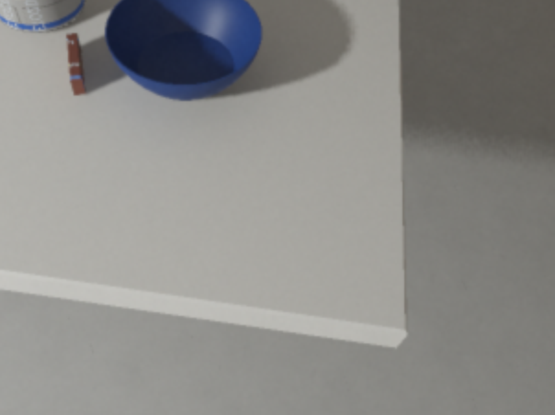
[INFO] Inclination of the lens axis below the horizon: 59 degrees
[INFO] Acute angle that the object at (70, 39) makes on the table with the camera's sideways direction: 75 degrees
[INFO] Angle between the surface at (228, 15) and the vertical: 28 degrees
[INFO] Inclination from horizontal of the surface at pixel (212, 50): 1 degree
